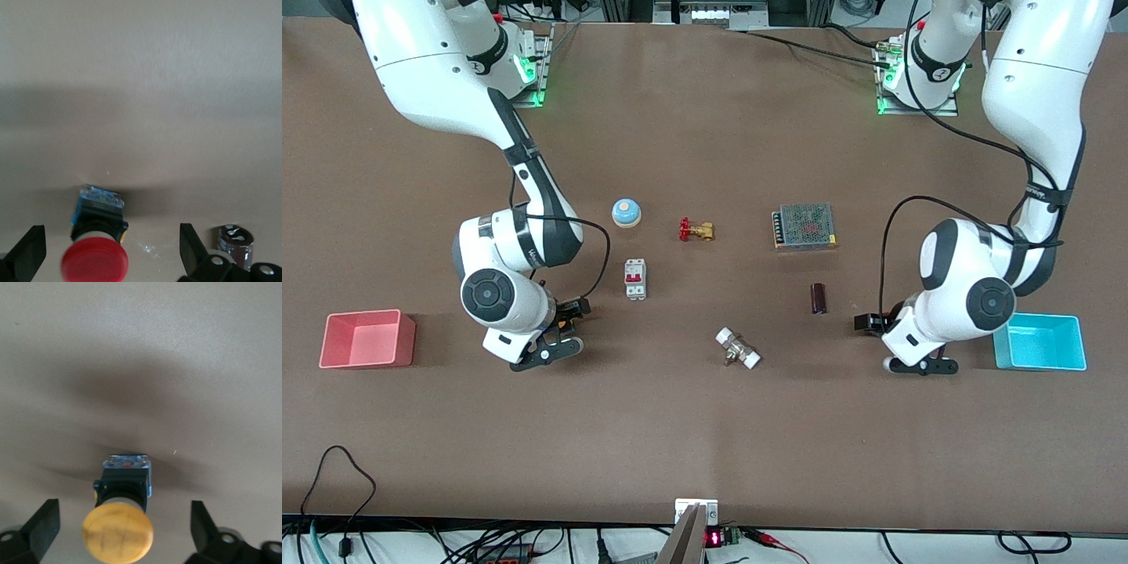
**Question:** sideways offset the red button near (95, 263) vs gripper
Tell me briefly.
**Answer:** Measured left/right from the fingertips, the red button near (95, 263) sits 7 millimetres to the left.

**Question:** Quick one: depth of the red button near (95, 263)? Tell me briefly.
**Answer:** The range from the camera to the red button near (95, 263) is 123 millimetres.

